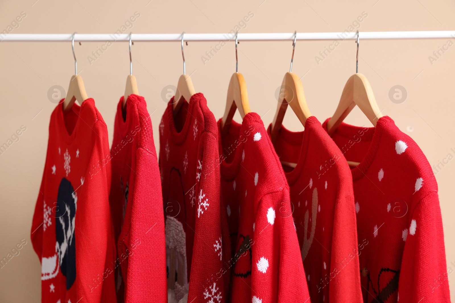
Input: What's the camera's distance to the wooden hanger @ column 353, row 98 (m)? Use a full sentence.
Output: Measured from the camera, the wooden hanger @ column 353, row 98 is 0.709 m away.
Input: I need the actual distance from the wooden hanger @ column 353, row 98 to the silver hook @ column 130, row 56, not the on-screen one. [m] Use a full sentence.
Output: The distance from the wooden hanger @ column 353, row 98 to the silver hook @ column 130, row 56 is 0.390 m.
Input: How long is the metal hanger hook @ column 357, row 56, as best you can tell (m)? Use a full sentence.
Output: The actual length of the metal hanger hook @ column 357, row 56 is close to 0.075 m.
Input: Tell me the actual length of the silver hook @ column 130, row 56. [m] Use a full sentence.
Output: The overall length of the silver hook @ column 130, row 56 works out to 0.077 m.
